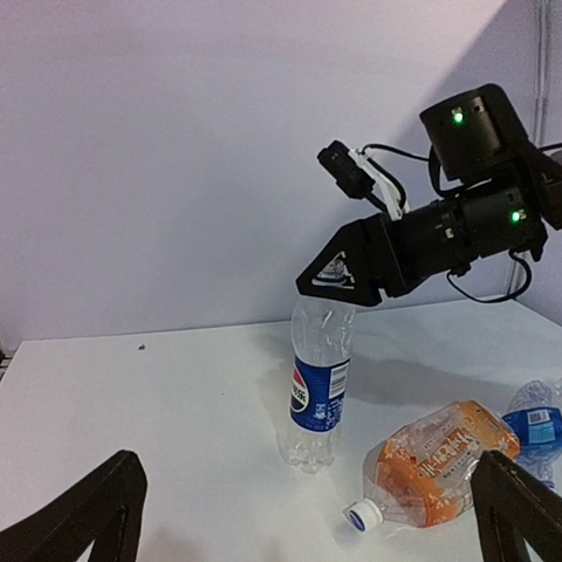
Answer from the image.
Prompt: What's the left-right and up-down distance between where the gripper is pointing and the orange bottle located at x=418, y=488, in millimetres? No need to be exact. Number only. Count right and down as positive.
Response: 106, 241

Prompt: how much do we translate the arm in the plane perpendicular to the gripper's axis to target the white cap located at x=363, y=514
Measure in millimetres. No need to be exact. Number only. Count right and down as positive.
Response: 51, 251

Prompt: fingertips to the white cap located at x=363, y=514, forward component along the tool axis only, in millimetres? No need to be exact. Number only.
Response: 138

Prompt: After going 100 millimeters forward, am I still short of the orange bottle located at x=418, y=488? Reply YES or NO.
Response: YES.

